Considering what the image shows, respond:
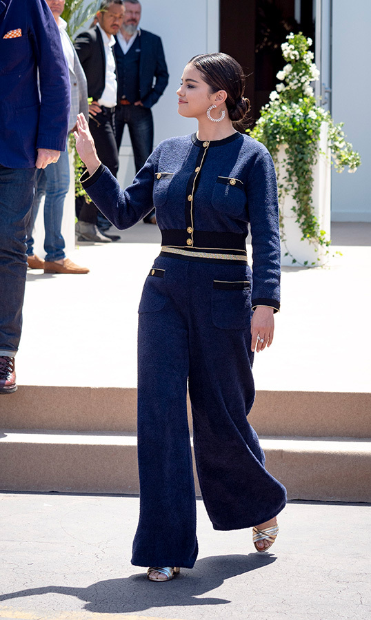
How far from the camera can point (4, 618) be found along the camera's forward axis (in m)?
4.52

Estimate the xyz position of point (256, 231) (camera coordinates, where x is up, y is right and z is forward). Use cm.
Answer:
(23, 21, 506)

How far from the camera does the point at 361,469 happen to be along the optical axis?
6370 mm

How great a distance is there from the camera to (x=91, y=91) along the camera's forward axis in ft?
49.4

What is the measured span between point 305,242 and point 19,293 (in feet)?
20.8

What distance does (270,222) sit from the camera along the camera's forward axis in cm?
507

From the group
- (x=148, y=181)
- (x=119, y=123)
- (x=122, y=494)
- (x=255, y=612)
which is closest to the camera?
(x=255, y=612)

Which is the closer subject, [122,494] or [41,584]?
[41,584]

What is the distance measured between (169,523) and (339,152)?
8.41m

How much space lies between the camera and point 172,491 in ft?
16.5

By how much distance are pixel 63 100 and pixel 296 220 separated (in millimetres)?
6183

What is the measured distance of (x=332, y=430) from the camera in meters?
6.79

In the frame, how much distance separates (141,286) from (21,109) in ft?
14.7

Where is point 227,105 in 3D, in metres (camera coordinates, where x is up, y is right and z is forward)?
(0.62, 0.13, 5.27)

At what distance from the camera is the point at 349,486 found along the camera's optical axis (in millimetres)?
6395

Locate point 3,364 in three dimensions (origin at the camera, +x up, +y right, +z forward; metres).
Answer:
(-0.21, -0.72, 6.90)

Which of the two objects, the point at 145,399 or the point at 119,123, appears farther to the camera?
the point at 119,123

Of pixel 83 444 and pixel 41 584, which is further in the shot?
pixel 83 444

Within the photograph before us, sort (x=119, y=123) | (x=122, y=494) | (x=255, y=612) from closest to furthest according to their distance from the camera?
(x=255, y=612) < (x=122, y=494) < (x=119, y=123)

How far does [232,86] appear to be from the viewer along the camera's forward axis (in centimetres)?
523

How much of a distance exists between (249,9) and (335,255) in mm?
7878

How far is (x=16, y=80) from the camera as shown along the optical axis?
272 inches

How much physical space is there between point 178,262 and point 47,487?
69.0 inches
